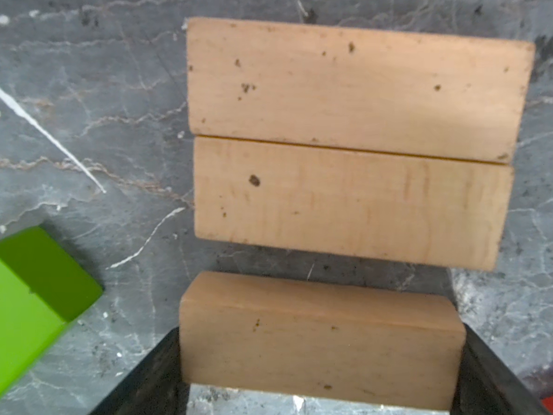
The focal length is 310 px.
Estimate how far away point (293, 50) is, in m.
0.069
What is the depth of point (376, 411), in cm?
10.5
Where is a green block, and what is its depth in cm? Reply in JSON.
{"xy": [25, 289], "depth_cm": 8.8}
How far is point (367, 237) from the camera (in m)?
0.077
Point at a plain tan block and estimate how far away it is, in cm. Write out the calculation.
Pixel: (358, 344)
Opposite edges: (180, 325), (460, 355)
Apparent span = sqrt((460 - 180)**2 + (355 - 325)**2) = 282 px
True span ~ 7.4 cm
Distance = focal length * true span / apparent span = 310 * 7.4 / 282 = 8.1 cm
